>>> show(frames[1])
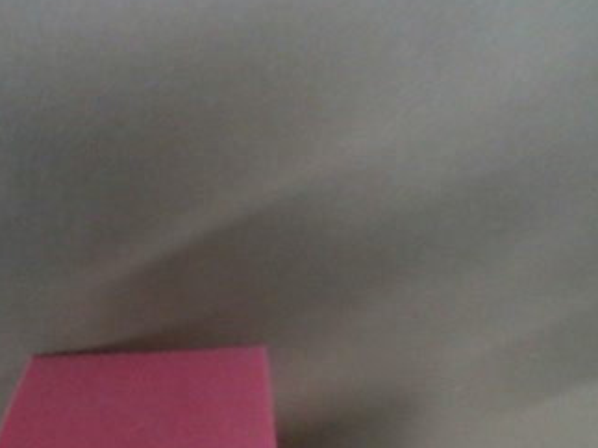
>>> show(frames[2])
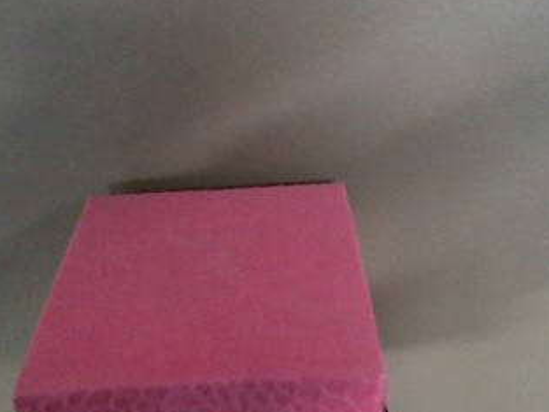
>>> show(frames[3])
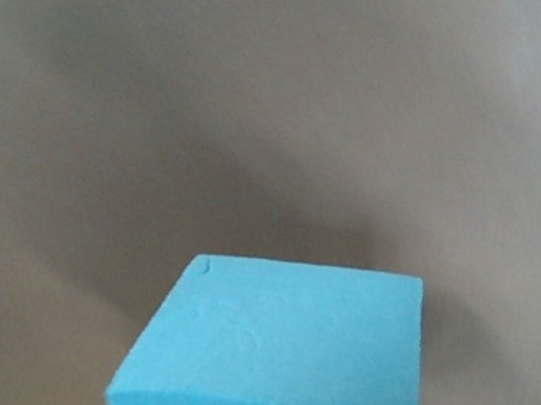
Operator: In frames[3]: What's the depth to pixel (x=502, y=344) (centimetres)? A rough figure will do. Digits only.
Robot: 19
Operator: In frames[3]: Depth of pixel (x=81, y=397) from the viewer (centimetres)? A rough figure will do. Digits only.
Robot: 24
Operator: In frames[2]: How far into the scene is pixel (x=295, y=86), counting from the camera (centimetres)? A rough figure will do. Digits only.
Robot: 15
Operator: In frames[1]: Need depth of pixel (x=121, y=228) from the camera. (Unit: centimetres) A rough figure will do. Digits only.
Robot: 16
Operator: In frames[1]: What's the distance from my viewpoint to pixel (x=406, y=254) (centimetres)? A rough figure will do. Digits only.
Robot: 17
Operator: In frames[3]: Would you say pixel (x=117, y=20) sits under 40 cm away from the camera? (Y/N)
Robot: Y.
